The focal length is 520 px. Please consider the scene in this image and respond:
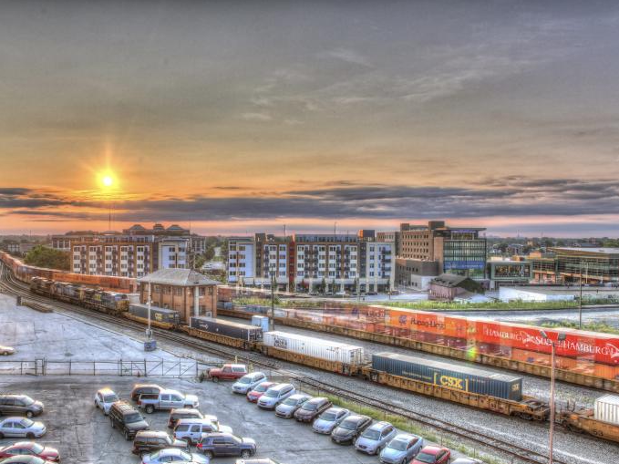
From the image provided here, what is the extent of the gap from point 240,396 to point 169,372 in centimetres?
796

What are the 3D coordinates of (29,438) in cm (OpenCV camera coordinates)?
(-1385, 1027, 2617)

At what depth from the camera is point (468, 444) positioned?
2626 cm

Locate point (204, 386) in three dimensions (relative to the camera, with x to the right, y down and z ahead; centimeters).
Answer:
(-725, 1076, 3624)

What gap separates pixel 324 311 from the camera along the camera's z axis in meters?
71.3

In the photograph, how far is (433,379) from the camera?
3438 centimetres

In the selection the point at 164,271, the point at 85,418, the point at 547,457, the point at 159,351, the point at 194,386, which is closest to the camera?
the point at 547,457

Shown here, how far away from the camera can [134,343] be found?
50276 mm

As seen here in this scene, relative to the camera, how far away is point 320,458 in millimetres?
24761

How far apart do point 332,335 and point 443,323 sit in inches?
499

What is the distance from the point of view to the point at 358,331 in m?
53.2

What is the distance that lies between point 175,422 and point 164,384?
8730mm

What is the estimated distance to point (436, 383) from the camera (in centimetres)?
3419

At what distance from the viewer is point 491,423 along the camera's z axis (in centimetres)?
2955

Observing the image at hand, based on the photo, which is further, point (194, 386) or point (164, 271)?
point (164, 271)

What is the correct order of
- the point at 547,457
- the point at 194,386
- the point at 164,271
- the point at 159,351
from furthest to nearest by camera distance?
the point at 164,271
the point at 159,351
the point at 194,386
the point at 547,457

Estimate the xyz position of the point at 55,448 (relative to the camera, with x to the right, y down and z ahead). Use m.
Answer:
(-11.85, 10.14, 24.61)

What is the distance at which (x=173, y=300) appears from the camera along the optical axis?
61.9 meters

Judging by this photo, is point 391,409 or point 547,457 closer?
point 547,457

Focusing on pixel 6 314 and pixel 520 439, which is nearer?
pixel 520 439

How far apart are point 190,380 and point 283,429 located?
38.1 feet

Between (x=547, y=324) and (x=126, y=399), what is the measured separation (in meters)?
45.7

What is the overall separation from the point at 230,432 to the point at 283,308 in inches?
1866
